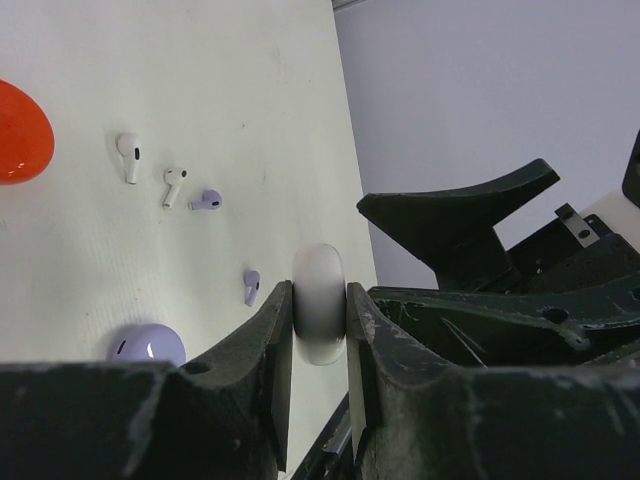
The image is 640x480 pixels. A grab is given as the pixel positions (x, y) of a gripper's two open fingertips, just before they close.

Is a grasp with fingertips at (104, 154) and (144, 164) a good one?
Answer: Yes

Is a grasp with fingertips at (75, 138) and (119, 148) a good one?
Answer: No

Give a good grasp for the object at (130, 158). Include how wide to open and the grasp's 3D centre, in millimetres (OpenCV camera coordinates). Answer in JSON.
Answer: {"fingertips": [[105, 155], [144, 163]], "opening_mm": 29, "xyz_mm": [-130, -52, 252]}

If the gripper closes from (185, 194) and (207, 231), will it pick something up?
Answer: No

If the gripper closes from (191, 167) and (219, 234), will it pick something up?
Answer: Yes

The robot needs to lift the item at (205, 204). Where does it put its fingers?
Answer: [[194, 185], [214, 222]]

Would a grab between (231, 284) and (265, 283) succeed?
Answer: Yes

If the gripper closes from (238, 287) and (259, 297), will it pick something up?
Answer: Yes

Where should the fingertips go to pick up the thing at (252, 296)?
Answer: [[233, 279], [264, 288]]

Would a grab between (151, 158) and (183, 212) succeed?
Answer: No

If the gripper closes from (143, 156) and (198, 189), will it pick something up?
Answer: Yes

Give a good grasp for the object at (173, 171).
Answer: [[158, 177], [184, 188]]

